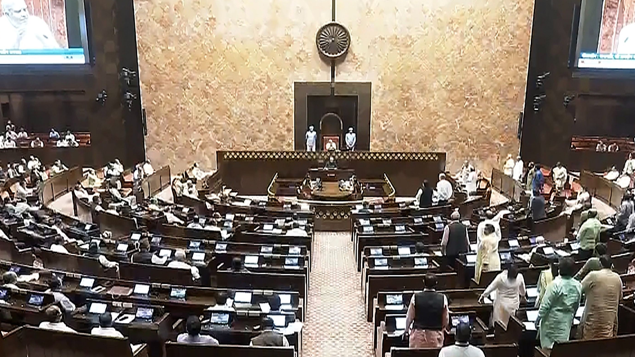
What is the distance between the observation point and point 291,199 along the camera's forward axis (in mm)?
17281

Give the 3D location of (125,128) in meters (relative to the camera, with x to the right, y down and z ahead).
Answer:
(-7.77, -2.01, 21.37)

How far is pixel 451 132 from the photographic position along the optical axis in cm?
2137

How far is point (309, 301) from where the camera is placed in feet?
29.7

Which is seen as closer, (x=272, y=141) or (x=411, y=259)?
(x=411, y=259)

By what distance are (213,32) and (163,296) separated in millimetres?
15510

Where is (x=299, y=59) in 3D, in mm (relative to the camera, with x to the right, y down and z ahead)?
(-702, -4815, 21063)

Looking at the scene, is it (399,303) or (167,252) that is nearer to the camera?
(399,303)

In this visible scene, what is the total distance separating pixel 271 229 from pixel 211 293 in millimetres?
4152

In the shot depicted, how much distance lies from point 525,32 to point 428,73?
4.12 metres

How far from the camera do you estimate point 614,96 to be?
2011 centimetres

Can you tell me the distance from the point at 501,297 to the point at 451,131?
15.9 metres

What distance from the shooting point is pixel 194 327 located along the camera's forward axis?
18.4 ft

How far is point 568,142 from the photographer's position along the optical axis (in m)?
20.2

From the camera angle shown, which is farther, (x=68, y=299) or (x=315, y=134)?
(x=315, y=134)

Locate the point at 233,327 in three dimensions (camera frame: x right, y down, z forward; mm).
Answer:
(-1034, 1843, 6377)

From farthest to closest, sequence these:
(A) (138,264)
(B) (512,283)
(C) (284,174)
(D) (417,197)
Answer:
(C) (284,174) → (D) (417,197) → (A) (138,264) → (B) (512,283)

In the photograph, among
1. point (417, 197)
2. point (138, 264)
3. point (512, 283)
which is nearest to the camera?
point (512, 283)

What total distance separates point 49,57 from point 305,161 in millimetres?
10482

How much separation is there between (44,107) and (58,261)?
15885 millimetres

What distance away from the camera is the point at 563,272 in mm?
5292

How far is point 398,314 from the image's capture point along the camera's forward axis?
658 centimetres

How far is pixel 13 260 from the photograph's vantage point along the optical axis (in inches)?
409
